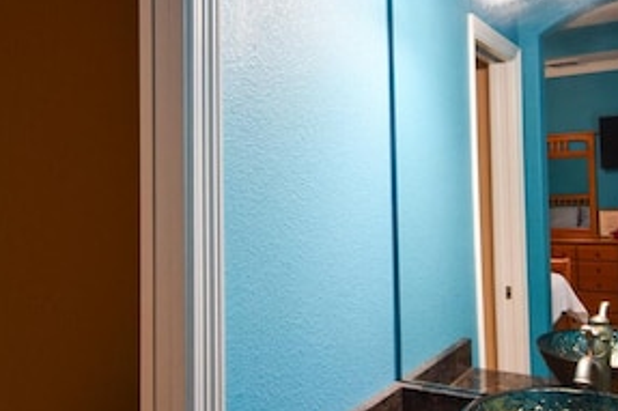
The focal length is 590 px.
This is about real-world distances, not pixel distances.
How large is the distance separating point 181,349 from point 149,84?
1.46 feet

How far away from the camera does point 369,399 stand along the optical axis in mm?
1481

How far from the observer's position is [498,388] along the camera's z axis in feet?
4.91

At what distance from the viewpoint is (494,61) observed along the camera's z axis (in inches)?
61.7

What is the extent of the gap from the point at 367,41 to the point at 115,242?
112 centimetres

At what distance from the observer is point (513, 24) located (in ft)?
4.94

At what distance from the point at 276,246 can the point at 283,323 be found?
0.16 m

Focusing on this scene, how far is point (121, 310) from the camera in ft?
6.83

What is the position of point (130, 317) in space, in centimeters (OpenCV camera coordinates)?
(-61, 38, 209)

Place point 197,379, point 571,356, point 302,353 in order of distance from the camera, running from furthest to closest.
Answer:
point 571,356 → point 302,353 → point 197,379

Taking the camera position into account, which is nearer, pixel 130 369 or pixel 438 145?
pixel 438 145

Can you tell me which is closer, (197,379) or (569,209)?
(197,379)

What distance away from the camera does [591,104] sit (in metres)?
1.42

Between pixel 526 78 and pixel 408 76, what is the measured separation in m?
0.31

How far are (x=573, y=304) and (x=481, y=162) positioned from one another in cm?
44

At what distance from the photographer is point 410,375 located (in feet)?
5.23

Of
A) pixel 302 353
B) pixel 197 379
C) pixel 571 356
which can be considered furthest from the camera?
pixel 571 356

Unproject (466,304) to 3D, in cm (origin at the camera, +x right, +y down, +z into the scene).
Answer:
(43, 27, 162)

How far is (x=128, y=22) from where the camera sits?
201cm

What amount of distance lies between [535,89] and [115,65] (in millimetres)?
1344

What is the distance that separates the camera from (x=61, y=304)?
6.42ft

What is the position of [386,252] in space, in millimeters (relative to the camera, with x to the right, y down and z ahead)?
(208, 122, 1571)

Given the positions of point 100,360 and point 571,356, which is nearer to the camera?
point 571,356
